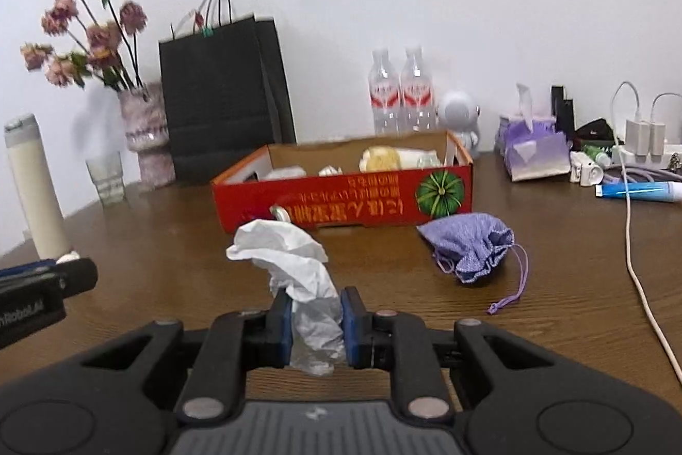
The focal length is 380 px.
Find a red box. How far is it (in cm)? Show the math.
Pixel: (392, 197)
Edges: (213, 195), (472, 173)
Size in the image = sqrt((472 - 213)^2 + (195 - 173)^2) = 260 px
Actual size ≈ 32.2 cm
Distance = focal length * actual size / size in the image = 380 * 32.2 / 260 = 47.1 cm
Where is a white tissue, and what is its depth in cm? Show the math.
Pixel: (280, 248)
Edges: (256, 220), (338, 360)
Size in the image = sqrt((338 - 256)^2 + (360 - 220)^2) = 162 px
Actual size ≈ 5.7 cm
Distance = focal length * actual size / size in the image = 380 * 5.7 / 162 = 13.4 cm
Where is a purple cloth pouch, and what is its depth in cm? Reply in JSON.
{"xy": [472, 243], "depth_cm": 30.9}
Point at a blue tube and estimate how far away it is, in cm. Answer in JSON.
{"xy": [647, 192], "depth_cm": 38.5}
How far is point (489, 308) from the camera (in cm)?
27.3
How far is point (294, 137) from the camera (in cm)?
83.8
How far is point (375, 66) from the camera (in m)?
0.716
